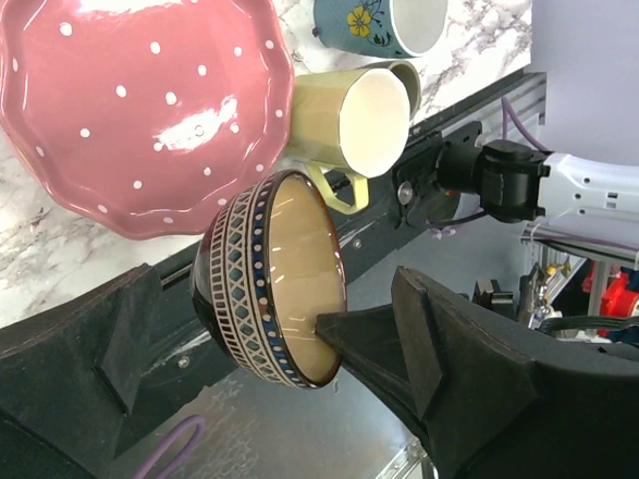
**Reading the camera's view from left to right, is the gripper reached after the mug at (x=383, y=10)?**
No

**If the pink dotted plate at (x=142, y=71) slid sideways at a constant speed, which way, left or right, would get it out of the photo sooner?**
Left

